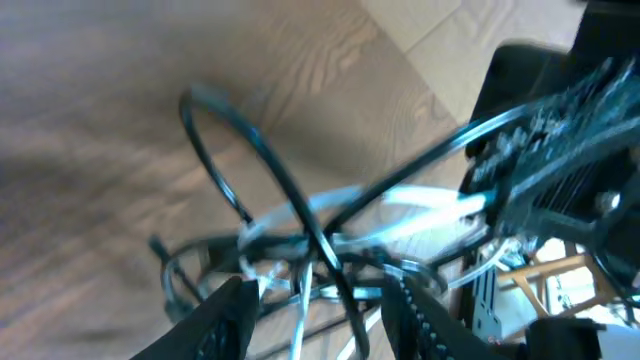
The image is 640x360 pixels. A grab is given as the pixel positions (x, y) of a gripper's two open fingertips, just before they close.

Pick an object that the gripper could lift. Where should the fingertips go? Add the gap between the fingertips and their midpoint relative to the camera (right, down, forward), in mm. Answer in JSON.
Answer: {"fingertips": [[180, 156], [214, 154]], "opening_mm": 35, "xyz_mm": [-127, -26, 330]}

